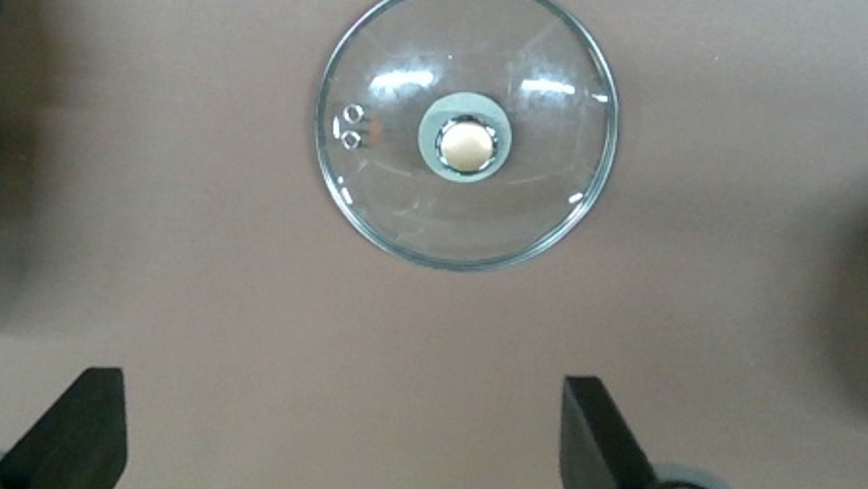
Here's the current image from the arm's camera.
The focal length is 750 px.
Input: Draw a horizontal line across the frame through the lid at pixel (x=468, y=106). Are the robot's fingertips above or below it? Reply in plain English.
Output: In the frame, the robot's fingertips are below the lid at pixel (x=468, y=106).
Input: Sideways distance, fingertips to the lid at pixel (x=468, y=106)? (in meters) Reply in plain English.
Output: For the lid at pixel (x=468, y=106): 0.067 m to the right.
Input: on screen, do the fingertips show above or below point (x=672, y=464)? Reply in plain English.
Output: In the shot, the fingertips are above point (x=672, y=464).
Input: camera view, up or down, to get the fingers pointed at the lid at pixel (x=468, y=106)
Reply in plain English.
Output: Needs to go up.
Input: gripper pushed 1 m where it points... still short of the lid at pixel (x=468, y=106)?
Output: Nope
